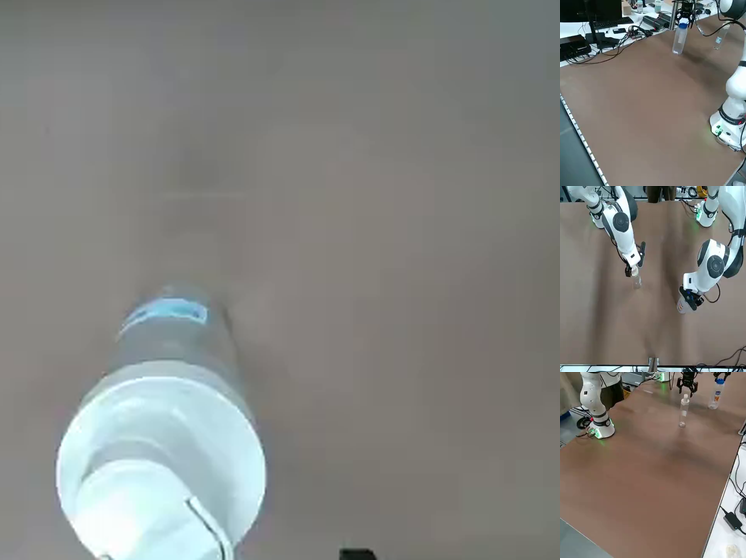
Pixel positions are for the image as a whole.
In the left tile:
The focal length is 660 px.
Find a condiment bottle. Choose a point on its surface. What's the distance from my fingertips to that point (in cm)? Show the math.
Where the fingertips would meet: pixel (156, 557), depth ≈ 15.6 cm
Condiment bottle: pixel (161, 477), depth ≈ 15.2 cm
Forward = object depth − fingertip depth = 15.2 − 15.6 = -0.4 cm
Right of the fingertips ≈ 0.2 cm
Down from the fingertips ≈ -2.0 cm
Total distance = √(forward² + right² + down²) = √((-0.4)² + 0.2² + (-2.0)²) = 2.0 cm
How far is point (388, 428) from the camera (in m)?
0.416
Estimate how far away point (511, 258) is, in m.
0.396
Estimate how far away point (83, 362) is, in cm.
40.8
